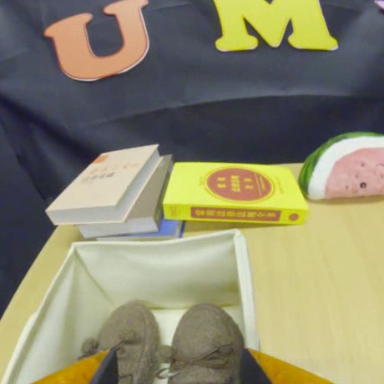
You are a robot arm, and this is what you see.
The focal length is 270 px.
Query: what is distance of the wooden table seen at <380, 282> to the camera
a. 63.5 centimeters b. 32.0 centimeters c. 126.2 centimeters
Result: b.
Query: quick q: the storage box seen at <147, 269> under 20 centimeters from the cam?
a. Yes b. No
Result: b.
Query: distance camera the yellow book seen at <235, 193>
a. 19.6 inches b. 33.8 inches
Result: a.
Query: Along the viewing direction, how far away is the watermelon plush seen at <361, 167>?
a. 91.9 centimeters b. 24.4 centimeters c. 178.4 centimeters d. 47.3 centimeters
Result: d.
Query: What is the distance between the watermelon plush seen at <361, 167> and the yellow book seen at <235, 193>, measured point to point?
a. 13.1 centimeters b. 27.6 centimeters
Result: b.
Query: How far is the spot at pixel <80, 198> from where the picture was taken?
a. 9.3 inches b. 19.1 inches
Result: b.
